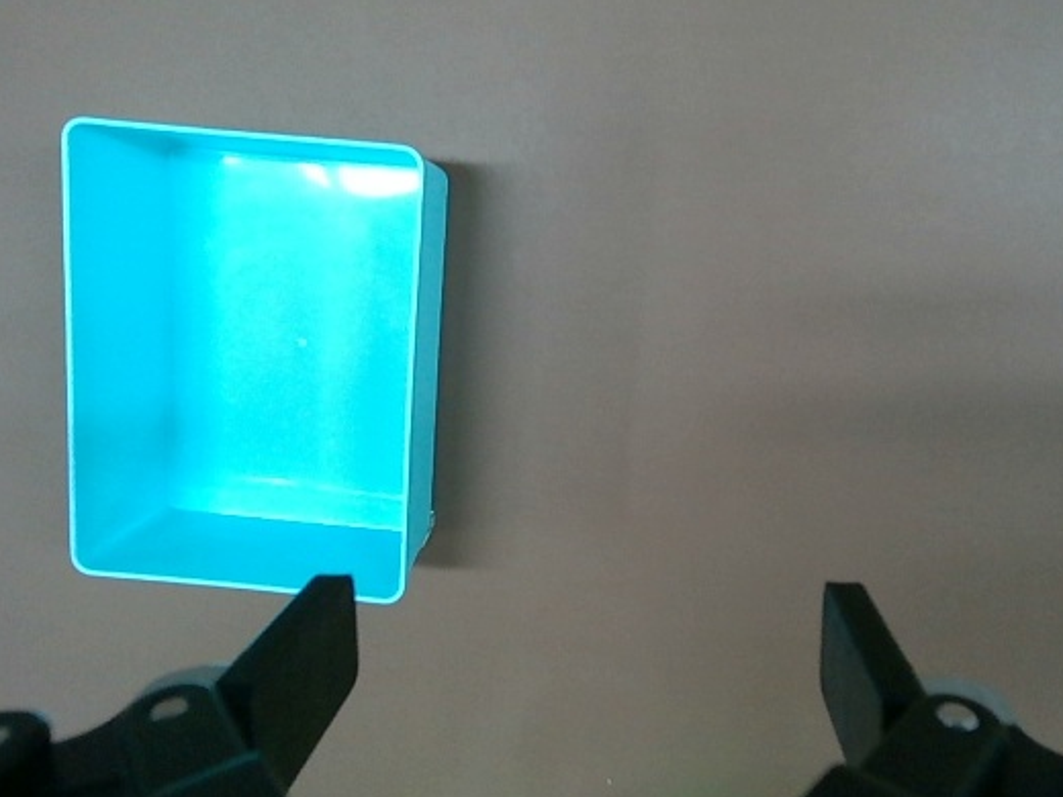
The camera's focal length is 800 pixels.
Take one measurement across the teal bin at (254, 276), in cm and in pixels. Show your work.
True span ≈ 24.9 cm
Opposite edges: (68, 353), (436, 369)
Span in the image = √((436 − 68)² + (369 − 353)²) = 368 px
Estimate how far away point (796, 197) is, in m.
0.616
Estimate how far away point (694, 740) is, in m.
0.684
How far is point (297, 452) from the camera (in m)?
0.650
